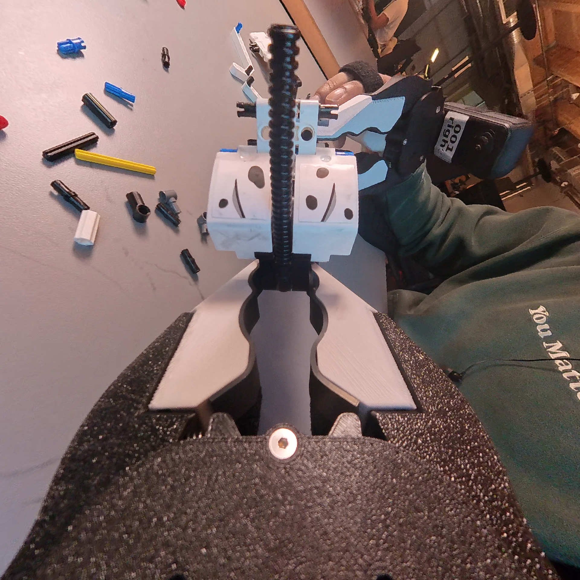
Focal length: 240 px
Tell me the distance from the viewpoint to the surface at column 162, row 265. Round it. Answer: Approximately 14 centimetres.
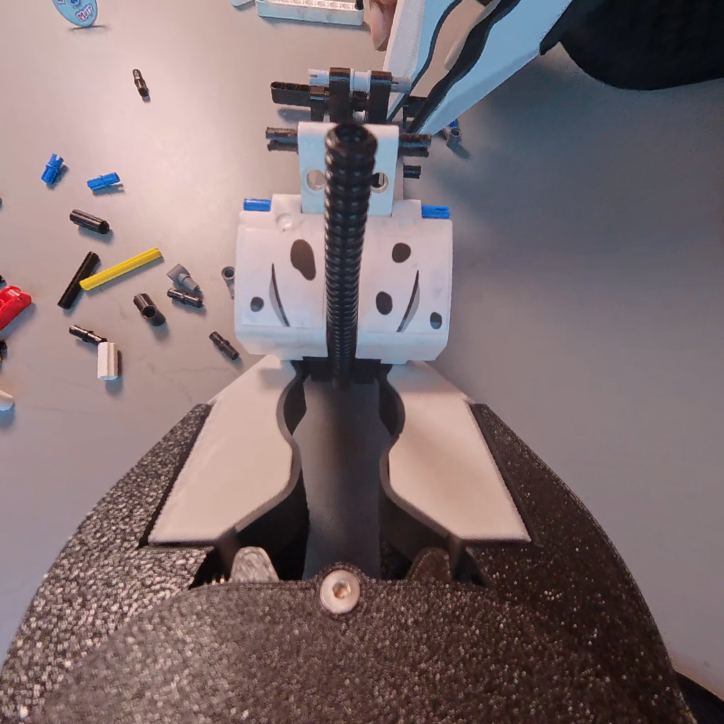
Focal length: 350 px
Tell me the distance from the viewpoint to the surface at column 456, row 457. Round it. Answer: Approximately 8 centimetres.
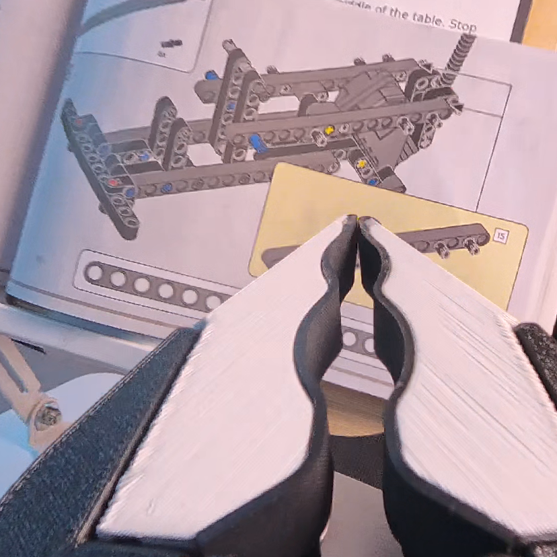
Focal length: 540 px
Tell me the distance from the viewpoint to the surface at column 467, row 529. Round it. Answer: Approximately 6 centimetres.
